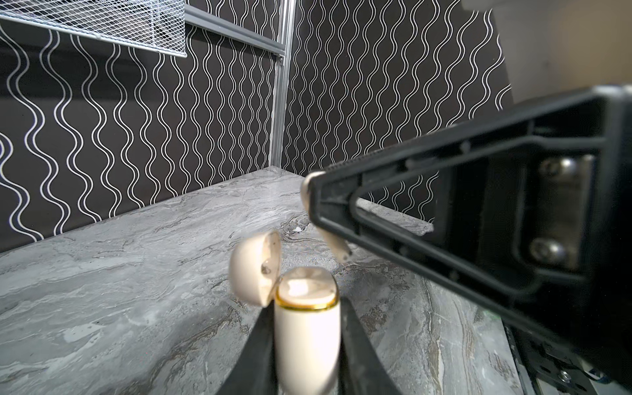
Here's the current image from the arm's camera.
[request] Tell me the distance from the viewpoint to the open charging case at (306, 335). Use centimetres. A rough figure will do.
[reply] About 6 cm.
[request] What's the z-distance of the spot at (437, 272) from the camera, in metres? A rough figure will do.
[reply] About 0.07 m.
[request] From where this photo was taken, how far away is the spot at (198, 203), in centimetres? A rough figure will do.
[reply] About 55 cm.
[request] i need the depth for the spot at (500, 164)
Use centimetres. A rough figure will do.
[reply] About 7 cm.
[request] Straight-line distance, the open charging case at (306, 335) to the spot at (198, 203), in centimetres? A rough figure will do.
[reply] About 56 cm.
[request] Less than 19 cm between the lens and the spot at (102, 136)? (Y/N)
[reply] N.
